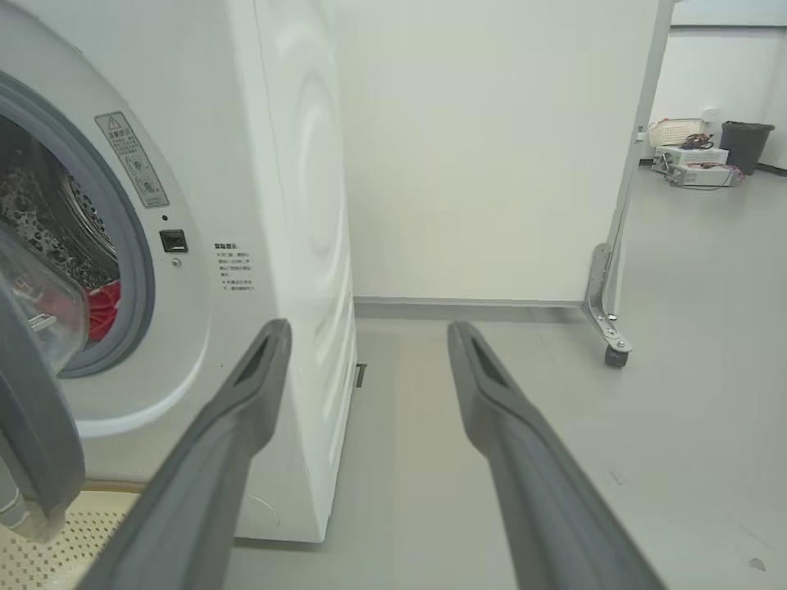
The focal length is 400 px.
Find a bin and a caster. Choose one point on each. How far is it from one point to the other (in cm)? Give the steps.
Bin: at (743, 143), depth ≈ 234.8 cm
Caster: at (616, 357), depth ≈ 85.6 cm
Difference across the image ≈ 217.9 cm
Depth difference = 234.8 − 85.6 = 149.2 cm
Straight-line distance = √(difference across the image² + depth difference²) = √(217.9² + 149.2²) = 264.1 cm
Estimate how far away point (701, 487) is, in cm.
59.6
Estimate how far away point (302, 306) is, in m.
0.427
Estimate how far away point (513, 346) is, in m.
0.971
